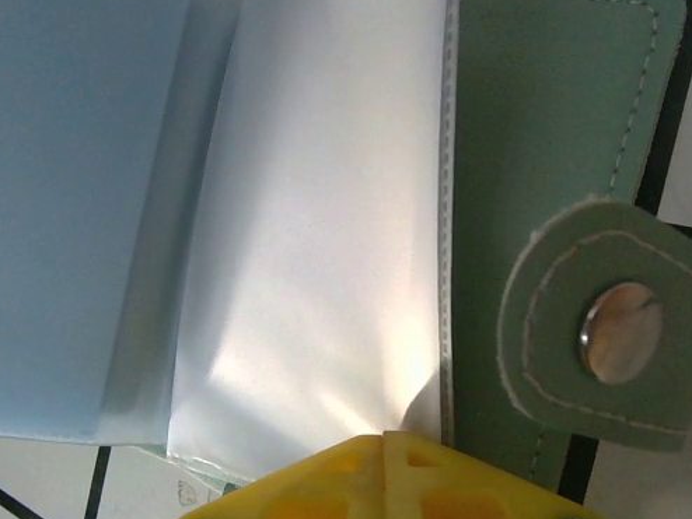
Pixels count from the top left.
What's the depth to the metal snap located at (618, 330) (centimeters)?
approximately 7cm

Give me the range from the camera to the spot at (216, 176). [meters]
approximately 0.11m

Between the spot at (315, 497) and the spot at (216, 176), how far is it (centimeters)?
approximately 6cm

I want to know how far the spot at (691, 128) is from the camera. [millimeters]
approximately 81mm

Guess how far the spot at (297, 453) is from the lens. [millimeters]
approximately 99mm

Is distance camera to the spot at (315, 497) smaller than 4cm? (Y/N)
N

